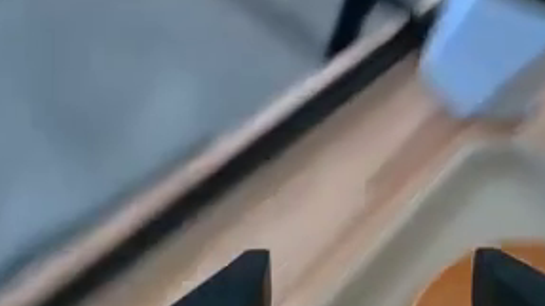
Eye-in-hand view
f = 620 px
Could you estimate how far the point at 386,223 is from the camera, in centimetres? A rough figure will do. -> Approx. 51 centimetres
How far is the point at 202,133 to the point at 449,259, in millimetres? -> Approx. 1203 millimetres
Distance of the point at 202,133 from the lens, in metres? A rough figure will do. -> Approx. 1.64 metres
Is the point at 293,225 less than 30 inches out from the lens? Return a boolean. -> True
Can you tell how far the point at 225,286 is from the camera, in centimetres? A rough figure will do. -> Approx. 9 centimetres
